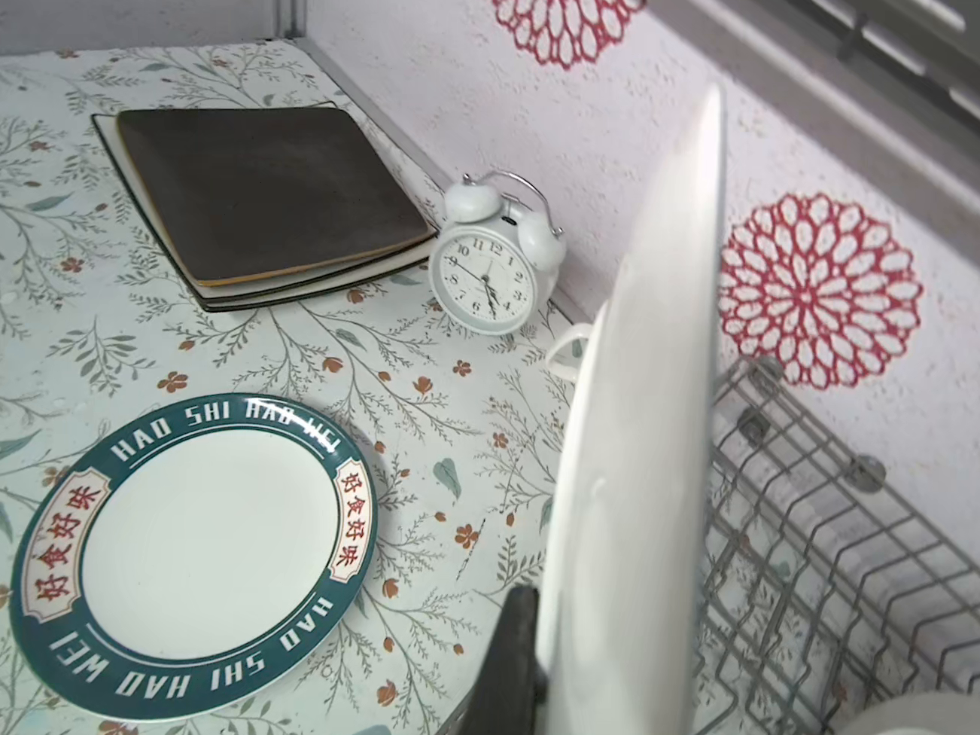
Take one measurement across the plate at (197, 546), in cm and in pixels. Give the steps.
Real span ≈ 18.3 cm
Opposite edges: (123, 427), (264, 685)
Span in the image = √((264 − 123)² + (685 − 427)²) = 294 px
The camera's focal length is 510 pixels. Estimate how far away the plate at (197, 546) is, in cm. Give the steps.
Distance from the camera = focal length × real span ÷ span in the image = 510 × 18.3 ÷ 294 = 31.7 cm
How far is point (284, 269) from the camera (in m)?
0.410
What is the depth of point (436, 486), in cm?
39.5
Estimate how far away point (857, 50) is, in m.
0.267
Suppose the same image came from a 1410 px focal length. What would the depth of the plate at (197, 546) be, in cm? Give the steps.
Distance from the camera = focal length × real span ÷ span in the image = 1410 × 18.3 ÷ 294 = 87.8 cm
